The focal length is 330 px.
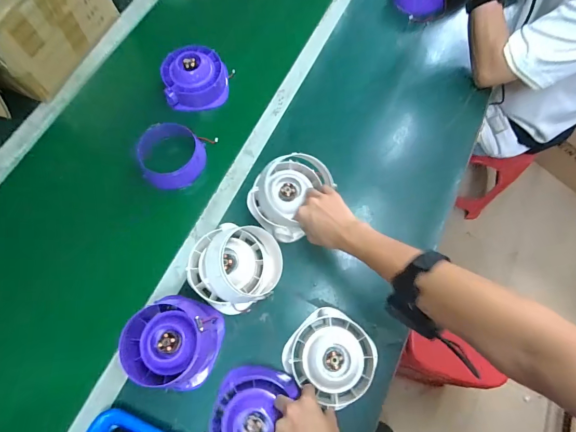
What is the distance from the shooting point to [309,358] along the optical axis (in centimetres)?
49.9

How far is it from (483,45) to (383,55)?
0.20 metres

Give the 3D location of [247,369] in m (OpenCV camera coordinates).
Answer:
(-0.065, 0.251, 0.531)

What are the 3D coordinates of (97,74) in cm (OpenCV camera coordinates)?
(-43.9, -32.7, 76.2)

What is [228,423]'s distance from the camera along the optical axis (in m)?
0.47

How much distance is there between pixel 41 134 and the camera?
70.6 cm

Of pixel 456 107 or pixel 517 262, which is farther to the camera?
pixel 517 262

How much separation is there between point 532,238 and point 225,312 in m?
1.42

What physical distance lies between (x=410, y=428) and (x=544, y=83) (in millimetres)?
1098

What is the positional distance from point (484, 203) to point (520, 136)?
0.51 meters

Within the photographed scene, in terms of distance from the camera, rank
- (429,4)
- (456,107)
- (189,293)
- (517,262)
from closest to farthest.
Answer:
(189,293), (456,107), (429,4), (517,262)

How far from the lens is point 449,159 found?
62.5 cm

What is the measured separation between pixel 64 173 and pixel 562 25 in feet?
3.48

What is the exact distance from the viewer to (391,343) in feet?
1.80

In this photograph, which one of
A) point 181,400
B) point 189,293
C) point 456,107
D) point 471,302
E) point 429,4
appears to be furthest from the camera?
point 429,4

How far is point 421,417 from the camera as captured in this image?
112.3cm

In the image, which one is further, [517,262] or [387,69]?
[517,262]

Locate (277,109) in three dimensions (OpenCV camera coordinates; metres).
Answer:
(-0.021, -0.229, 0.704)

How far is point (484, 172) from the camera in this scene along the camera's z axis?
136.7cm

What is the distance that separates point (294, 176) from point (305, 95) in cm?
23.3

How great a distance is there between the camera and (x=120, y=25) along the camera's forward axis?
771 millimetres

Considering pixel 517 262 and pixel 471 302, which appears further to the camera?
pixel 517 262

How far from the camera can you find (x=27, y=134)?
2.267ft
